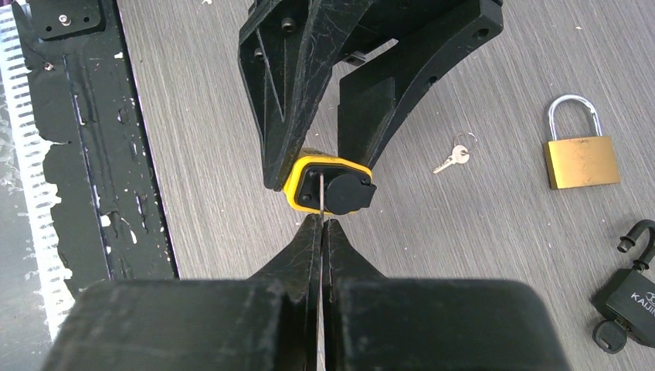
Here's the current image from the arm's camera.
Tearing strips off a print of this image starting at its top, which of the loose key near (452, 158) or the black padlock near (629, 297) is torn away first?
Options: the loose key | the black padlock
the loose key
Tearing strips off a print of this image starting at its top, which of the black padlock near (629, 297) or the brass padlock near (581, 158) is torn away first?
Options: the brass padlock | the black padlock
the brass padlock
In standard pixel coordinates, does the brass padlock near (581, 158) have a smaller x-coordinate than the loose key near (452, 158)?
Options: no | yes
no
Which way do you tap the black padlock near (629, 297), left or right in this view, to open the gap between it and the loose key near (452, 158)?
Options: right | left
right
